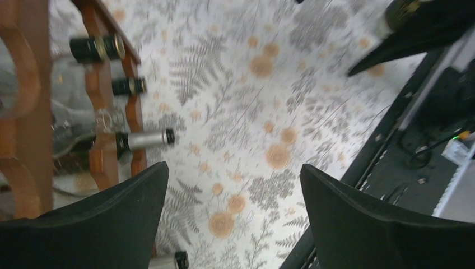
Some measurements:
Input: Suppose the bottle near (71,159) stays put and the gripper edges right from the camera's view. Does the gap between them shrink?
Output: No
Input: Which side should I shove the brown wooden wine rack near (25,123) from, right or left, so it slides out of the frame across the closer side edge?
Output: Right
